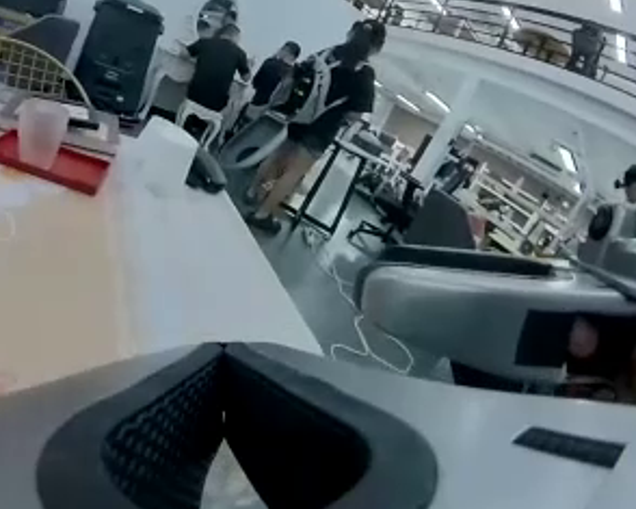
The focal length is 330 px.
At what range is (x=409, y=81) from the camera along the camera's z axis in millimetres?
4880

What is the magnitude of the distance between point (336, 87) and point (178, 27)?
2.06m

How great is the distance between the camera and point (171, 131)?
1.722 ft

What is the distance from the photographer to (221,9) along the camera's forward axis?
2630 millimetres

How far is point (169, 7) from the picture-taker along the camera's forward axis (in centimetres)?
230.8

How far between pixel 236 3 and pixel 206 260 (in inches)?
138.21

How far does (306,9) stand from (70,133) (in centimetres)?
391.0

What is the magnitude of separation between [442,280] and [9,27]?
2.64 meters

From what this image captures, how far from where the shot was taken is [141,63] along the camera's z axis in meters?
2.07

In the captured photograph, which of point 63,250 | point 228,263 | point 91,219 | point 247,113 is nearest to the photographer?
point 63,250

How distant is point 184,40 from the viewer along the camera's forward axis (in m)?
2.61

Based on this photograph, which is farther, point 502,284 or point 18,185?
point 18,185

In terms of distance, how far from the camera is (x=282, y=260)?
6.691ft

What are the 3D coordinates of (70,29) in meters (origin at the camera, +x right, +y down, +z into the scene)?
(-1.090, -1.020, 0.966)

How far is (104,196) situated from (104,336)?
26.5cm

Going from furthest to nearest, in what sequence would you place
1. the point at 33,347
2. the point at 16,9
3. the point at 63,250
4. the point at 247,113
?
the point at 247,113
the point at 16,9
the point at 63,250
the point at 33,347

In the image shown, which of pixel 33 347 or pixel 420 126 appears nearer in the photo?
pixel 33 347

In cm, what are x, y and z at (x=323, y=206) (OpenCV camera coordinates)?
(5.7, -43.1, 303.1)

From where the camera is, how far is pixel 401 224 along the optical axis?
3095mm

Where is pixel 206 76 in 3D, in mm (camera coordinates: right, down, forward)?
(-911, -1538, 2432)

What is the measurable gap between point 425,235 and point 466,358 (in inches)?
76.68

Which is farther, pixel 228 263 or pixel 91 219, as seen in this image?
pixel 228 263

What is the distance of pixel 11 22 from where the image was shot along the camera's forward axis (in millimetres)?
1132
